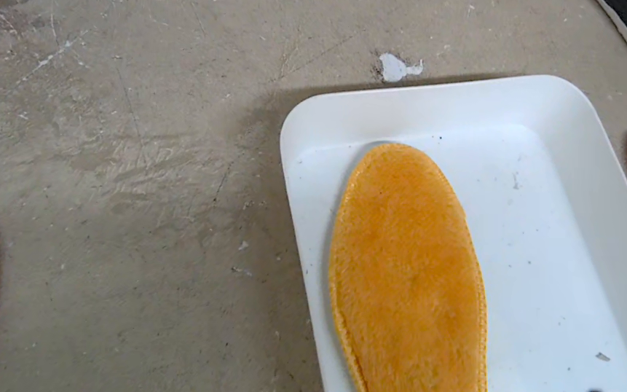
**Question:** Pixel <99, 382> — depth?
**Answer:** Roughly 22.4 cm from the viewpoint.

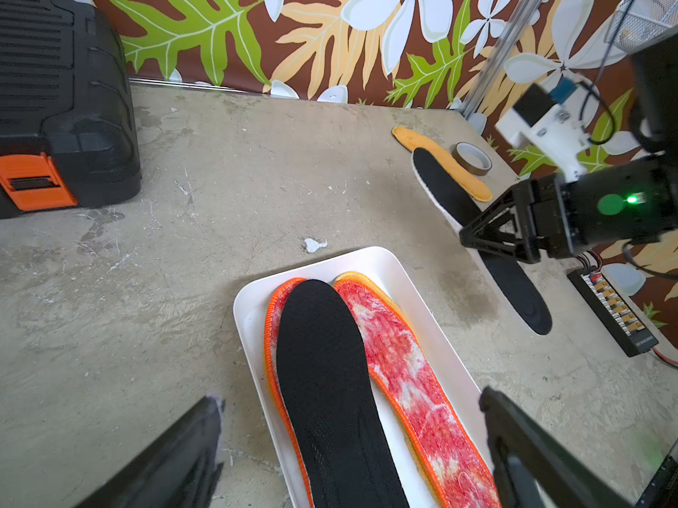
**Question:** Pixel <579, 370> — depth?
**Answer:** Roughly 36.5 cm from the viewpoint.

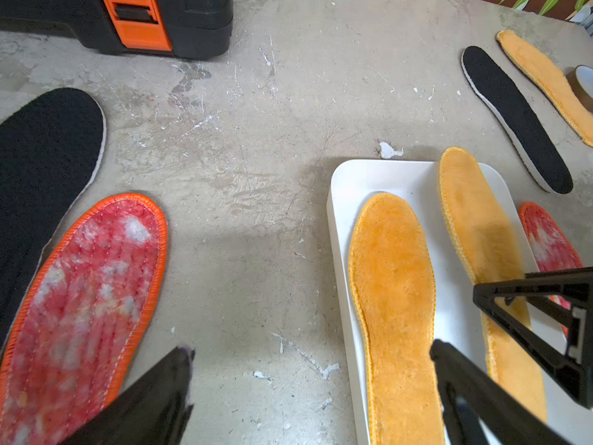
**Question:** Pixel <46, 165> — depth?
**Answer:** Roughly 20.7 cm from the viewpoint.

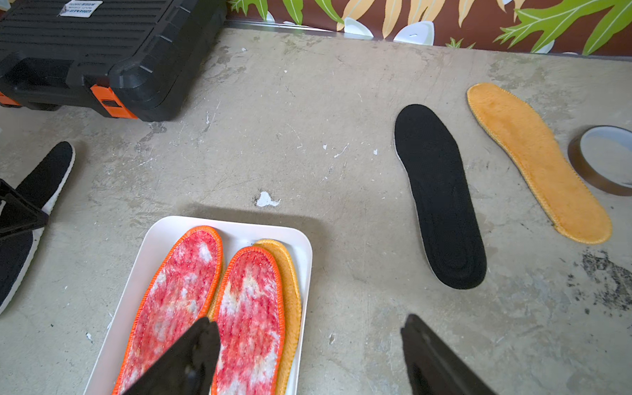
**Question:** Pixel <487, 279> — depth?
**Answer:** Roughly 27.0 cm from the viewpoint.

